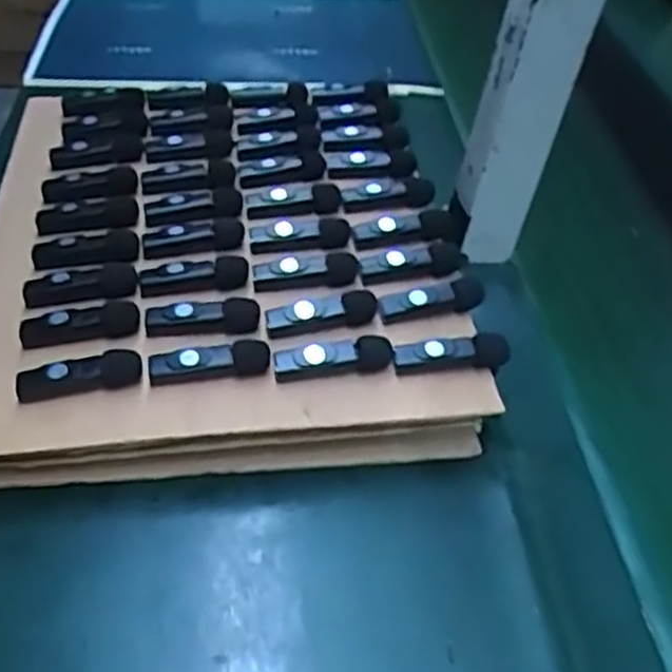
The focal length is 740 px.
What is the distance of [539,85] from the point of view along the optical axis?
434 millimetres

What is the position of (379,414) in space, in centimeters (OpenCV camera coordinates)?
(2.3, 4.1, 39.7)

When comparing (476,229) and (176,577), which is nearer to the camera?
(176,577)

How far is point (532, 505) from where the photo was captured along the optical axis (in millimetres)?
417

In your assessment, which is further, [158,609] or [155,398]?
[155,398]

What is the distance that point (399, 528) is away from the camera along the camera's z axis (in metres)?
0.397

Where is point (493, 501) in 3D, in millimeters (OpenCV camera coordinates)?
(86, 90, 415)

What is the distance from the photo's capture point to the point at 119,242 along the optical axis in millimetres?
458

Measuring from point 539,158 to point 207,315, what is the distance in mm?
235

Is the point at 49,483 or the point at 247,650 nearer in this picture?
the point at 247,650

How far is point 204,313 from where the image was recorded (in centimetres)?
41.7

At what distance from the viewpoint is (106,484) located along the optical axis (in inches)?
15.87

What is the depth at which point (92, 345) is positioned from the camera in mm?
415

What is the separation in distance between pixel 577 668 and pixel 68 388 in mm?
287

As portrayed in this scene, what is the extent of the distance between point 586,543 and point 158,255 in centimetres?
29.5

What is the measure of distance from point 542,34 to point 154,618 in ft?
1.208

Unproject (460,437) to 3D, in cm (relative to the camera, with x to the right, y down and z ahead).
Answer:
(7.1, 5.8, 43.1)

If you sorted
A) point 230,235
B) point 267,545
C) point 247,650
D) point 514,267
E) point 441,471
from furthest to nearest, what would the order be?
point 514,267, point 230,235, point 441,471, point 267,545, point 247,650

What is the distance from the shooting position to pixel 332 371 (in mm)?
404

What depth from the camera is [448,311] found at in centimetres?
44.3

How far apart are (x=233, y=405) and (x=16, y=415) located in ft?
0.375

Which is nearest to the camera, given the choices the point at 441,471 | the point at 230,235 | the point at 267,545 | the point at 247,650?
the point at 247,650

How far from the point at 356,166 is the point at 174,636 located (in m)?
0.327
